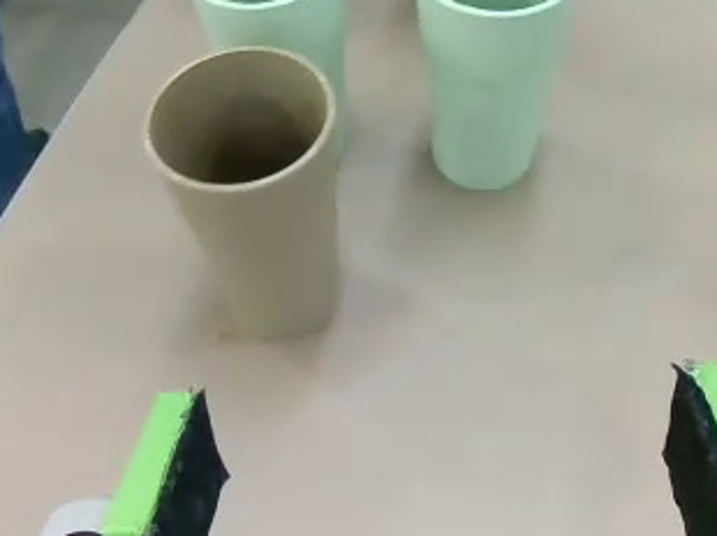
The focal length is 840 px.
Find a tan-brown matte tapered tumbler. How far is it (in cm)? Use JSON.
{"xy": [244, 146], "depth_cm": 44.5}
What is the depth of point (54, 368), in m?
0.47
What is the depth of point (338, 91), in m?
0.52
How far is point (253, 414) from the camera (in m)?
0.45
